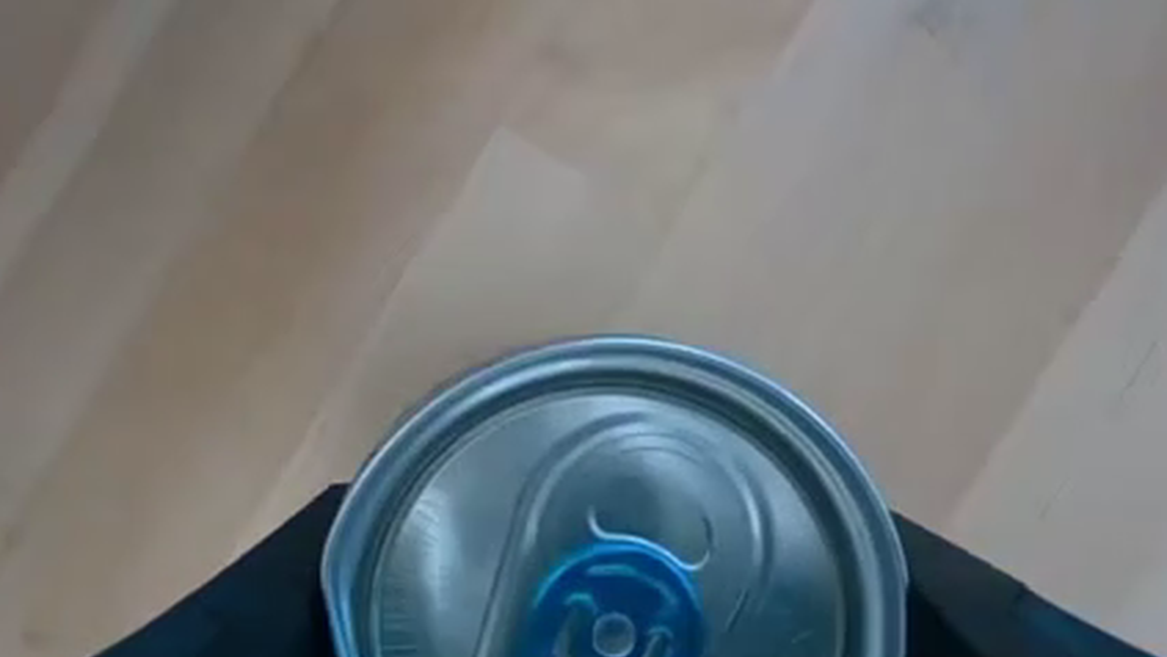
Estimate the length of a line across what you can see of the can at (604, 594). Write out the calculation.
Physical size ≈ 5.0 cm
Edges: (326, 596), (903, 592)
Size in pixels = √((903 − 326)² + (596 − 592)²) = 577 px
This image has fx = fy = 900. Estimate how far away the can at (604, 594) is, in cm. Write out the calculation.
Distance = focal length × physical size ÷ size in pixels = 900 × 5.0 ÷ 577 = 7.8 cm
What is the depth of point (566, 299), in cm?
21.2
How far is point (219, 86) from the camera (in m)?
0.212
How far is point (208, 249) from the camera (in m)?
0.213
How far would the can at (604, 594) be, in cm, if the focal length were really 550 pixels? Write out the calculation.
Distance = focal length × physical size ÷ size in pixels = 550 × 5.0 ÷ 577 = 4.8 cm
